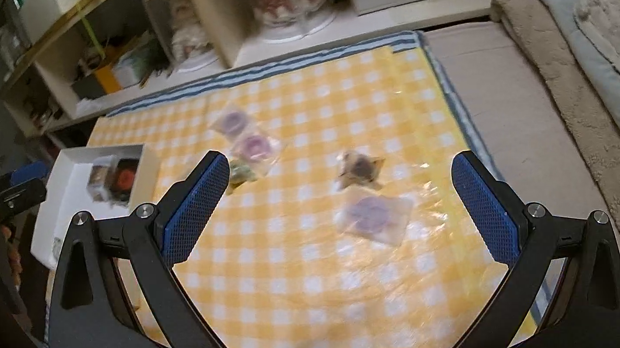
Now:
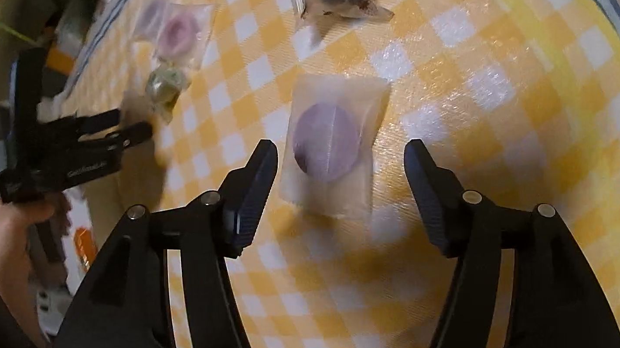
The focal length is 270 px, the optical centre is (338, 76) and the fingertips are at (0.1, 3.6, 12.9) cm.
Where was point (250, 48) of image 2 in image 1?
[302, 178]
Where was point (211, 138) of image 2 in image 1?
[262, 215]
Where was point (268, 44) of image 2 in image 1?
[314, 179]
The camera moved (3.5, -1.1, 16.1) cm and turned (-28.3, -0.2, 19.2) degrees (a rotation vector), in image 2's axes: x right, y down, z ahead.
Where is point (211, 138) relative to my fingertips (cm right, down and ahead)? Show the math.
Match in image 1: (262, 215)
Lens distortion: too large to triangulate
Depth ≈ 17.6 cm
Right of the camera ≈ -9.1 cm
Down from the camera ≈ 4.4 cm
From the fingertips = (right, down, depth) − fingertips = (-9.1, 4.4, 17.6) − (0.1, 3.6, 12.9) = (-9.2, 0.8, 4.7) cm
Between the fingers? no
